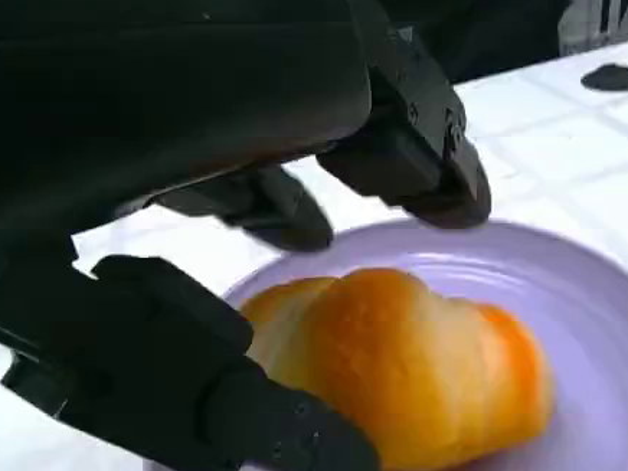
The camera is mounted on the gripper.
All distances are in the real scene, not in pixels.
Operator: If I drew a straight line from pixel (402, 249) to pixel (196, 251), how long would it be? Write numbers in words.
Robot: One hundred thirty-one millimetres
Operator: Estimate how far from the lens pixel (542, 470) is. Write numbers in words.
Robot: One hundred seventy-eight millimetres
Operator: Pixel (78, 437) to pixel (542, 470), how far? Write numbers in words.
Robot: One hundred eighty-six millimetres
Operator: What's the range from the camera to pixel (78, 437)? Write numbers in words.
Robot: Two hundred forty-three millimetres
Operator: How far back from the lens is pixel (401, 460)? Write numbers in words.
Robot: One hundred forty millimetres
